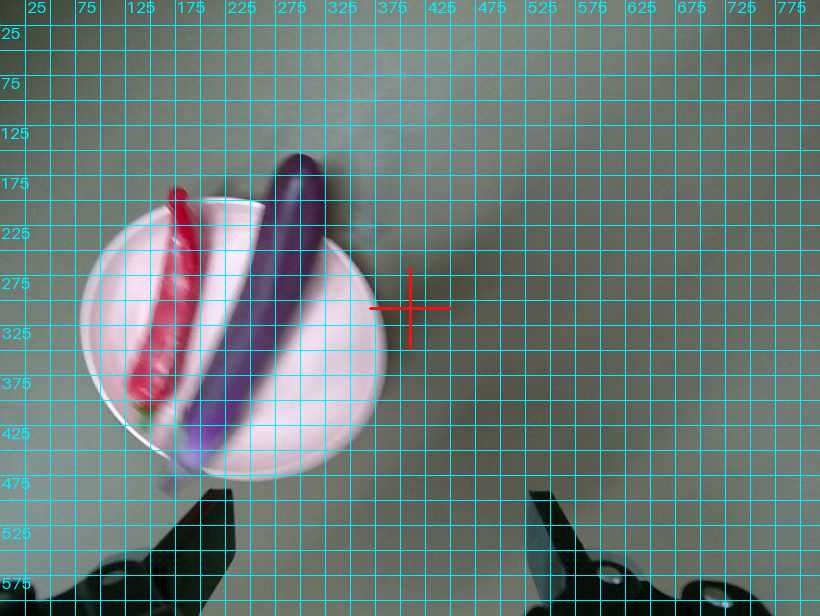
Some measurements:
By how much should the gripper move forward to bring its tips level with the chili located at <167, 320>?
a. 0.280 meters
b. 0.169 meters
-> b
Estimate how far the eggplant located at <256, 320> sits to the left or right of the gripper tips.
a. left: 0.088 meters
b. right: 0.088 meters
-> a
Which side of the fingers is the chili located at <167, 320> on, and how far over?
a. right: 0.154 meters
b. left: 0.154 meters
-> b
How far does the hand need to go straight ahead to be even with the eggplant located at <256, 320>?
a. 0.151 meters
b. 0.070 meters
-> a
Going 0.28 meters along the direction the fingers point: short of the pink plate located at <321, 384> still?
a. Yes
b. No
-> b
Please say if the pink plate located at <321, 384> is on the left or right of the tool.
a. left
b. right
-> a
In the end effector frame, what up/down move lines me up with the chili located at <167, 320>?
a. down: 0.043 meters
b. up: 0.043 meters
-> b
